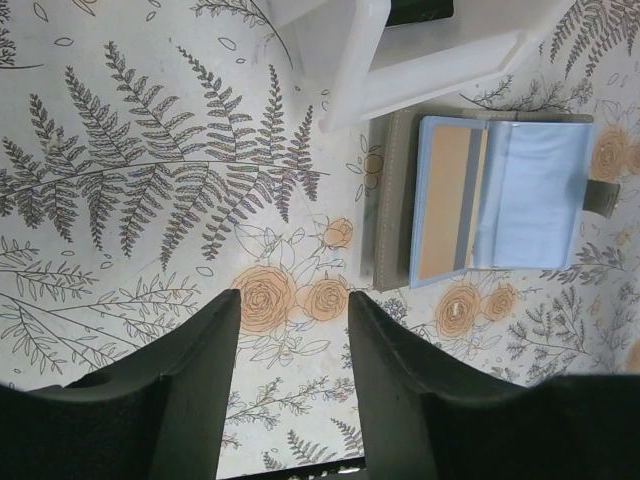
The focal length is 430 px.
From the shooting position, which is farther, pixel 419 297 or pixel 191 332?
pixel 419 297

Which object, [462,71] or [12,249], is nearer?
[12,249]

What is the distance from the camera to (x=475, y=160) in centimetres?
26.0

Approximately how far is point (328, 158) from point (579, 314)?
27.8 cm

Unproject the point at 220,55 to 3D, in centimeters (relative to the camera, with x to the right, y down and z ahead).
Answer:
(-4.6, -8.4, 19.5)

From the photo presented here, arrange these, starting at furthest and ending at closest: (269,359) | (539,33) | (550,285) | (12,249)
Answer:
(550,285) > (269,359) > (539,33) > (12,249)

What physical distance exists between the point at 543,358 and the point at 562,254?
12.4cm

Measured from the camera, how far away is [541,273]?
1.101 feet

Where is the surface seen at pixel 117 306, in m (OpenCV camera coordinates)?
(-0.097, 0.032, 0.200)

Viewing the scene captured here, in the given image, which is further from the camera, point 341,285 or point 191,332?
point 341,285

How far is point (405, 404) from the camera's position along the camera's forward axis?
7.0 centimetres

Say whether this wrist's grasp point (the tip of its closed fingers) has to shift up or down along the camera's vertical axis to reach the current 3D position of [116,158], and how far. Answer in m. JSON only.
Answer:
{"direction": "up", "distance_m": 0.056}

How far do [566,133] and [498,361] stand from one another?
0.574 ft

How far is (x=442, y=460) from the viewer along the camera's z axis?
5.7cm

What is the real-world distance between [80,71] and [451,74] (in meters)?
0.165

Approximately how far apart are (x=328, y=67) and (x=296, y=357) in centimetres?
15.9

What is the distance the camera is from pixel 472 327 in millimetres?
315

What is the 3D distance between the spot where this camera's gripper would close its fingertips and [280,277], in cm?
8.8

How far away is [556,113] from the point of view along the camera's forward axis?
0.300 meters

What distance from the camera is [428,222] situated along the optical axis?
0.811ft

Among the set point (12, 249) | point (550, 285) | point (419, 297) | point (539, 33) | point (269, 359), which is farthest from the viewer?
point (550, 285)

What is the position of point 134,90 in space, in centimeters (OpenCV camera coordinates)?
(-8.0, -6.5, 18.2)

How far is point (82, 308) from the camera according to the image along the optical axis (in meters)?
0.193

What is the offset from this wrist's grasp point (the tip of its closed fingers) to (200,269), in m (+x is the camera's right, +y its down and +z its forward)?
(-0.052, -0.005, 0.065)

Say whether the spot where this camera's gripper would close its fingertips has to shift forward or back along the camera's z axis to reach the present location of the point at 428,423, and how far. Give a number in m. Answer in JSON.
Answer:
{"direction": "back", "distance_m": 0.091}

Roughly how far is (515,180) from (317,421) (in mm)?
197

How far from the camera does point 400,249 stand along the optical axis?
0.253 metres
